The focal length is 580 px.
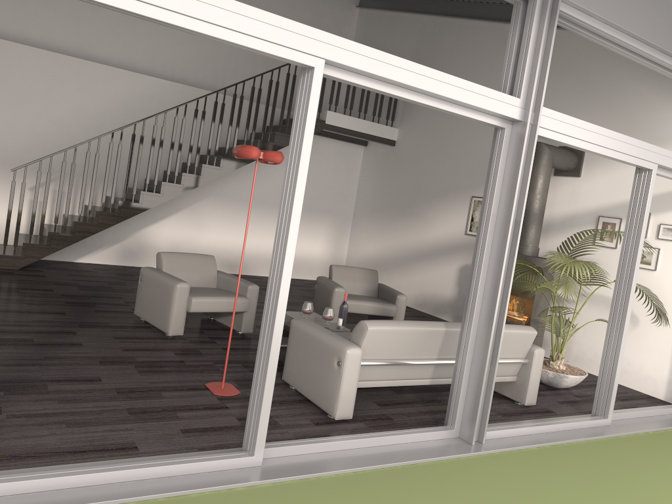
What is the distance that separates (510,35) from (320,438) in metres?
2.92

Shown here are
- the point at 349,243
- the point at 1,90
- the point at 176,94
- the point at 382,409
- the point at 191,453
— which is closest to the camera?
the point at 191,453

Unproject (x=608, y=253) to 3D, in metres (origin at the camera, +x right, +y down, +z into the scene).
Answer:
(3.17, 0.28, 6.77)

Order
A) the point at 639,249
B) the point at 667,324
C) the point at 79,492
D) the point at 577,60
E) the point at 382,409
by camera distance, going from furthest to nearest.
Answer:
the point at 577,60
the point at 667,324
the point at 639,249
the point at 382,409
the point at 79,492

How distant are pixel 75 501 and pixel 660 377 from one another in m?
5.81

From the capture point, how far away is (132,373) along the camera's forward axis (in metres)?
4.33

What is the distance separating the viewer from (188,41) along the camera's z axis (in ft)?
33.7

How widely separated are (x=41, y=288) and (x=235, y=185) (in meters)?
4.00

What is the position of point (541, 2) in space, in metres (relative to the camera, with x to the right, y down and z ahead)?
(1.35, -1.49, 3.83)

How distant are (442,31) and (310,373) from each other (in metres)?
7.25

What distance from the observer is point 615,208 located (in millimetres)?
6754

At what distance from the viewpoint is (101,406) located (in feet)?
11.9

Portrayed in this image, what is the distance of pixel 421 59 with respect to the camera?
10.1 metres

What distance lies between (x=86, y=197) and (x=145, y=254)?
4.18ft

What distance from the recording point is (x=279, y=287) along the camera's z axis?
3085mm

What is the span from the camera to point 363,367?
4.15m

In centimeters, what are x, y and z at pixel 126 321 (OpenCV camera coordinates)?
(-209, 92, 581)

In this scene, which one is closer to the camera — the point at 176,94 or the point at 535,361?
the point at 535,361

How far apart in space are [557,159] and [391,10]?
532 cm

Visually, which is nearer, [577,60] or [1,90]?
[577,60]

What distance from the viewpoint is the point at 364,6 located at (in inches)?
466

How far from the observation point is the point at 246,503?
2.78 metres

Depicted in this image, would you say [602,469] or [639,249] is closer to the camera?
[602,469]
